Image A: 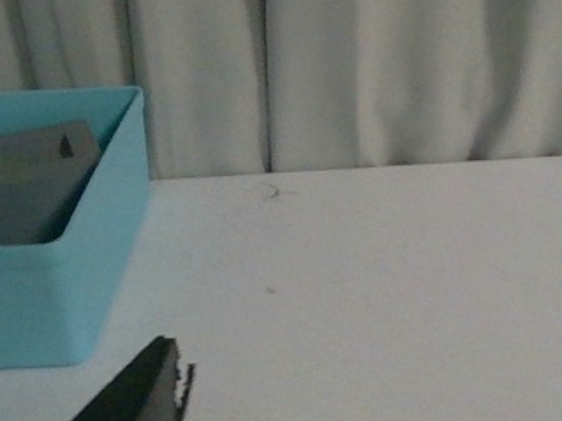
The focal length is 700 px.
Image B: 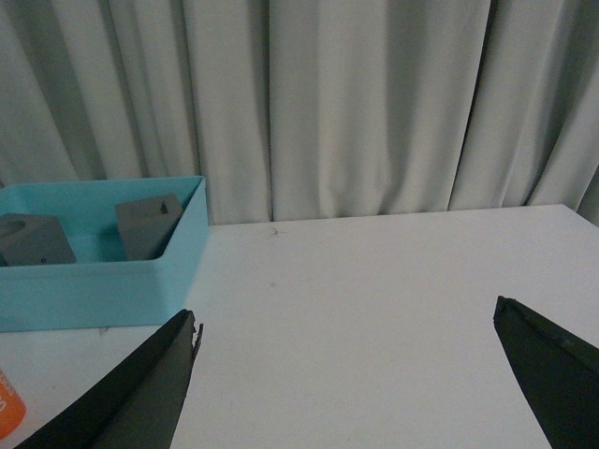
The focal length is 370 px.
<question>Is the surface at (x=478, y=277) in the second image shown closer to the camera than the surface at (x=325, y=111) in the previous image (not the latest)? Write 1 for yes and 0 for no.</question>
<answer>1</answer>
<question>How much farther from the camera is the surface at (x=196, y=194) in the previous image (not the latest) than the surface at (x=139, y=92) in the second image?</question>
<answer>111 mm</answer>
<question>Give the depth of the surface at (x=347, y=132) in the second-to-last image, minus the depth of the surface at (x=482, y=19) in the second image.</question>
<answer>155 mm</answer>
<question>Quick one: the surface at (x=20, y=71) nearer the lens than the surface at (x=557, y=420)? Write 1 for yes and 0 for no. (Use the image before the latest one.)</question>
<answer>0</answer>
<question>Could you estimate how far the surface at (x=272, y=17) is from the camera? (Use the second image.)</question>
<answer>Approximately 493 mm</answer>
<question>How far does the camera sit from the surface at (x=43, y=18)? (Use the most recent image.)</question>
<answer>Approximately 494 mm</answer>
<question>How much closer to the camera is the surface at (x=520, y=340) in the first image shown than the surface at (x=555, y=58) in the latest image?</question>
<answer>94 mm</answer>
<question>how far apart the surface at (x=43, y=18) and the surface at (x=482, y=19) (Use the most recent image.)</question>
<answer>Approximately 588 mm</answer>
